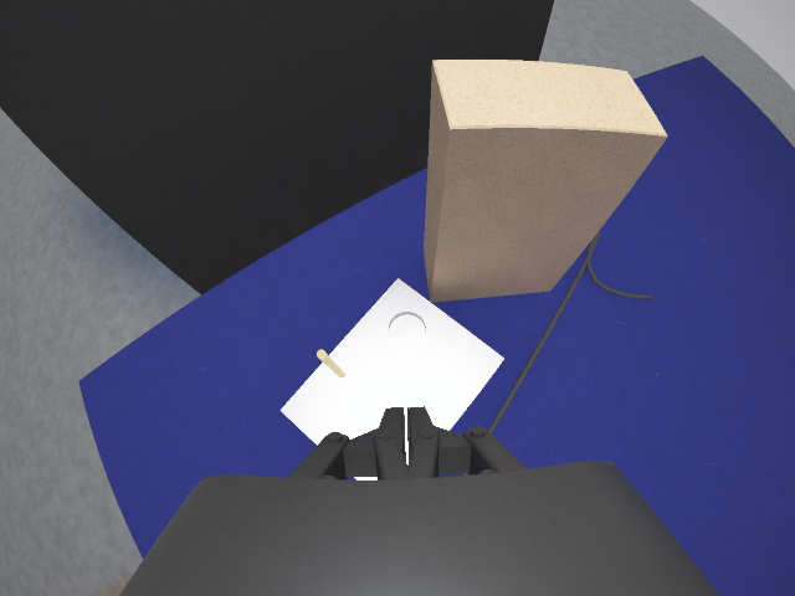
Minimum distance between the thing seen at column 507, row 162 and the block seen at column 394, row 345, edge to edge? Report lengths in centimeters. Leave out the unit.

0.9

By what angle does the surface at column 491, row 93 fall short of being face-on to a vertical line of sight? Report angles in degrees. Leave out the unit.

0

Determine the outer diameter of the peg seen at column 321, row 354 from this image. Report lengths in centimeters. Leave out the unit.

0.5

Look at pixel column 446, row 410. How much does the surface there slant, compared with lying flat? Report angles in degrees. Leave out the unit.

0

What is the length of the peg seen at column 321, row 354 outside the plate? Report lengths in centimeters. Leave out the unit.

5.9

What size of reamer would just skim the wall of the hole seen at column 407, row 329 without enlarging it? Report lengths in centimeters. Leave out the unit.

2.4

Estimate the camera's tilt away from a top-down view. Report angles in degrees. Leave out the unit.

21

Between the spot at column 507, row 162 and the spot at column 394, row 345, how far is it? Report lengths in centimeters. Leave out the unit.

14.1

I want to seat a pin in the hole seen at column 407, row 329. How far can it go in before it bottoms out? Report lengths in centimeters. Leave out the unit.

0.7

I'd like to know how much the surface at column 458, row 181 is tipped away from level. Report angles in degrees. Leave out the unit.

90

